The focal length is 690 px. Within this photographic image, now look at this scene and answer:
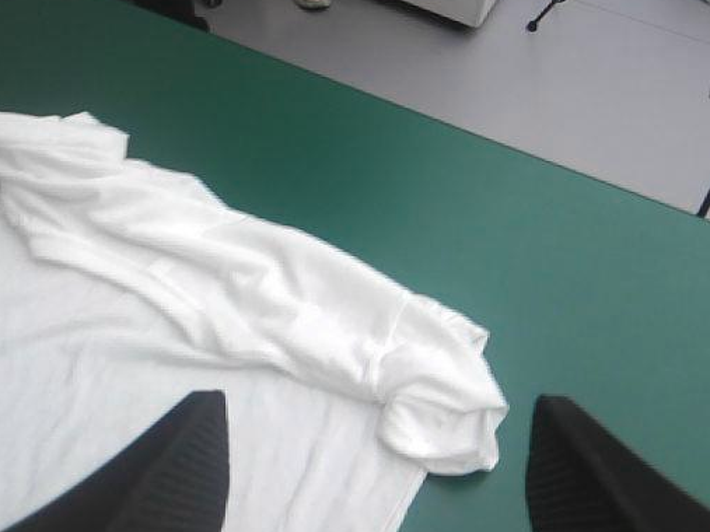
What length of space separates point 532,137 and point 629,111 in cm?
32.4

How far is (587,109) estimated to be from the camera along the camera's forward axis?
191.9 cm

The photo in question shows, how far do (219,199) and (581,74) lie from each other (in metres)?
1.677

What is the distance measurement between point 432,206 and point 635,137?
145.1cm

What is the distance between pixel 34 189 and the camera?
0.579 m

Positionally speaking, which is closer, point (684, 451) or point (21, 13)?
point (684, 451)

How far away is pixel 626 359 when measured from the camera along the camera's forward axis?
55.0cm

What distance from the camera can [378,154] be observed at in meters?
0.663

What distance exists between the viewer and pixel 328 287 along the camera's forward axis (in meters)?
0.550

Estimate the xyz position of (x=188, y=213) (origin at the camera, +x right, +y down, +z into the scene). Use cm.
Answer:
(-14.0, -4.4, 58.6)

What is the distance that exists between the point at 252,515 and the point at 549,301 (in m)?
0.292

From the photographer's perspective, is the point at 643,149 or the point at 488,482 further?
the point at 643,149

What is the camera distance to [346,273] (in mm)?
551

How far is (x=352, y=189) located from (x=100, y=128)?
0.760ft

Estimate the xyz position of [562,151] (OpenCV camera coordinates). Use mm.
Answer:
(547, -301, 1813)

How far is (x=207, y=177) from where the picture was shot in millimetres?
627

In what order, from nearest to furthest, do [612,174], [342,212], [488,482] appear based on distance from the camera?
1. [488,482]
2. [342,212]
3. [612,174]

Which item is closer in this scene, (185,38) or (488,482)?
(488,482)

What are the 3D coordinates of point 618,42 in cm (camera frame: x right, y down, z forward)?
(81.1, -68.9, 211.9)

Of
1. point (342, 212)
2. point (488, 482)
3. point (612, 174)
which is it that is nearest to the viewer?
point (488, 482)

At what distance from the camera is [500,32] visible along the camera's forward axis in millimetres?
2102

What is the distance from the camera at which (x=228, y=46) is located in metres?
0.737

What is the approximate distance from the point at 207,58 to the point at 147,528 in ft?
2.285
